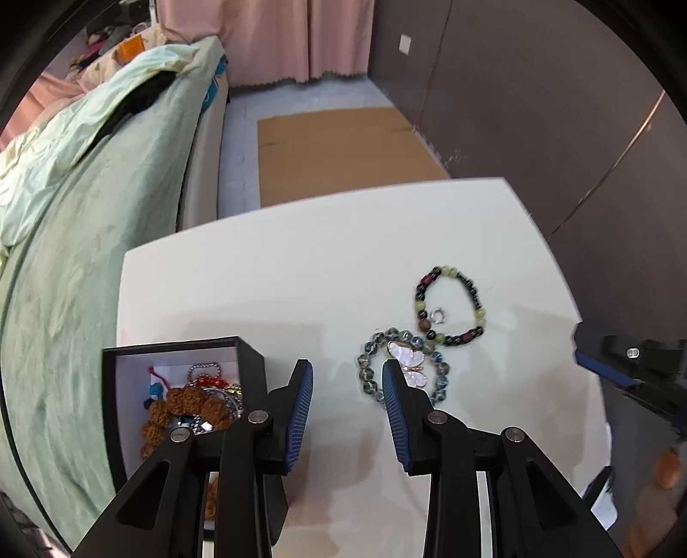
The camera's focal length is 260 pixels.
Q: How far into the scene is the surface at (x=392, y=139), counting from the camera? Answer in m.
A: 0.931 meters
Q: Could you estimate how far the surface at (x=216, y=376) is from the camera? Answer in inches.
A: 6.5 inches
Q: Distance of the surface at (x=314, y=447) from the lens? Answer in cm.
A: 15.5 centimeters
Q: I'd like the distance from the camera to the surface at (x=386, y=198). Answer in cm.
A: 23.4 centimeters
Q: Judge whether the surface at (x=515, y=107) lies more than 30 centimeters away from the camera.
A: yep
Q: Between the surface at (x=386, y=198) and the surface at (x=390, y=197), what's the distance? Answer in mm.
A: 5 millimeters
